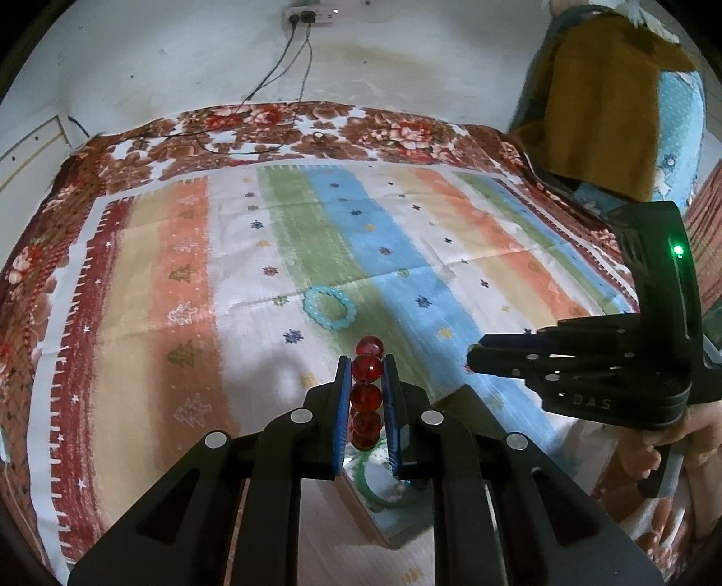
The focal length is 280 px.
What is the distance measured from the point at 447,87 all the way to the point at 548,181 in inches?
24.88

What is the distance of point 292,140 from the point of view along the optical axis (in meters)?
0.722

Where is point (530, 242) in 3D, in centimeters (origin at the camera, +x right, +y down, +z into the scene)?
(43.0, -14.6, 62.3)

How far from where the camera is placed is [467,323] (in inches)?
15.20

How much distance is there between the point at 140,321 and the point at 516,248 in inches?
28.79

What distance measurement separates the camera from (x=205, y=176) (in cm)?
51.5

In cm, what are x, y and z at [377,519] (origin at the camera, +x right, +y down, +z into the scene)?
(1.1, 20.1, 19.3)

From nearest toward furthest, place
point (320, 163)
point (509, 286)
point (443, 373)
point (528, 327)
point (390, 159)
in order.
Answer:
1. point (443, 373)
2. point (528, 327)
3. point (509, 286)
4. point (320, 163)
5. point (390, 159)

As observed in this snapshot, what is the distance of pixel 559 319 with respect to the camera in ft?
1.437

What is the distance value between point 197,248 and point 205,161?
0.362m

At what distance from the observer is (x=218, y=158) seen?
58.0 cm

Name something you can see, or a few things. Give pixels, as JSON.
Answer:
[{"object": "red bead bracelet", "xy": [368, 397]}]

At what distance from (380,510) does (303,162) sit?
712mm

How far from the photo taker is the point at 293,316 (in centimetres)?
33.5

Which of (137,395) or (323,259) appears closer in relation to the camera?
(137,395)

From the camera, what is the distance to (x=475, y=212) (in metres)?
0.652

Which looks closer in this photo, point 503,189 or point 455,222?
point 455,222

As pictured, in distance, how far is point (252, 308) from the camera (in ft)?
1.074
